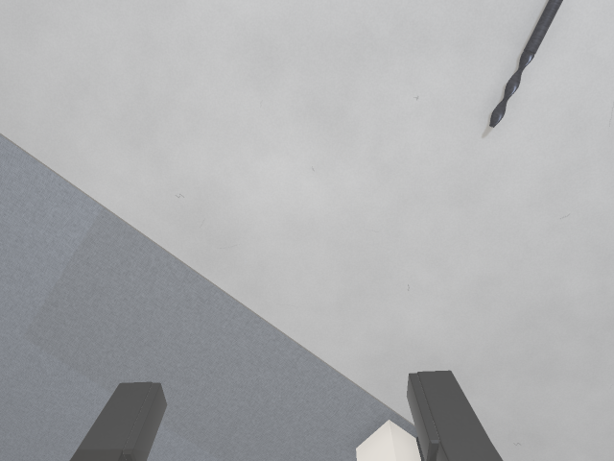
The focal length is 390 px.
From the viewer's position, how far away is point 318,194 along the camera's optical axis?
180 millimetres

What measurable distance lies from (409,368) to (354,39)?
16.3cm

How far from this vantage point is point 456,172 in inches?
6.82

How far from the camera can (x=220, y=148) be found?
17.6cm

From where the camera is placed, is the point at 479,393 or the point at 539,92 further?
the point at 479,393

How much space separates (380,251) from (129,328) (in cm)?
120.6

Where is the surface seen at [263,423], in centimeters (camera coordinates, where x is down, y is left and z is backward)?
(63.7, 14.5, -128.7)

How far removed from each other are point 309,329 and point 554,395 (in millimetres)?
136

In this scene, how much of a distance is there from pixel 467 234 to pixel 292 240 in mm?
83

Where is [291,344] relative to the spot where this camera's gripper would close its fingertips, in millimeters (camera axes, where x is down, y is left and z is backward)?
(300, 42, -1068)

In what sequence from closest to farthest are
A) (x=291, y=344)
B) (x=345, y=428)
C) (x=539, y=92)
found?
1. (x=539, y=92)
2. (x=291, y=344)
3. (x=345, y=428)

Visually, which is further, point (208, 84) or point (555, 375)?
point (555, 375)

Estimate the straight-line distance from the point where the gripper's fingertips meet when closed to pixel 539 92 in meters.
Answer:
0.153

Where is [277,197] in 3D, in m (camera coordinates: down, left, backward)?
(-0.016, 0.014, -0.182)

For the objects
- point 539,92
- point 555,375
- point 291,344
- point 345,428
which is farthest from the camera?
point 345,428

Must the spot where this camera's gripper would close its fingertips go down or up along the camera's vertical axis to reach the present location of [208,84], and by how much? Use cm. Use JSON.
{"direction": "up", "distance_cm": 10.9}

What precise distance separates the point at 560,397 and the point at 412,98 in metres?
0.177

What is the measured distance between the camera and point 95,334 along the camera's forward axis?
121.5 cm

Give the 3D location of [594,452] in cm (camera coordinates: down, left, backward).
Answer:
(12.5, -16.1, -21.8)

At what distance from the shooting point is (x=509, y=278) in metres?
0.188

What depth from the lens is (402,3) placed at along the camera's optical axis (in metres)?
0.153

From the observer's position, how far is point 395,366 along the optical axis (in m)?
0.208

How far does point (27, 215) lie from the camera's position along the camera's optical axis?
1098mm

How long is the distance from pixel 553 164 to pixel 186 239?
172 millimetres

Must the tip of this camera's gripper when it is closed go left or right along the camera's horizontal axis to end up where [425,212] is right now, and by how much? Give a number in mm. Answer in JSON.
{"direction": "right", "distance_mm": 61}

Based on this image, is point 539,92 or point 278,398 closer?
point 539,92

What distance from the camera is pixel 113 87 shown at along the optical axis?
171 mm
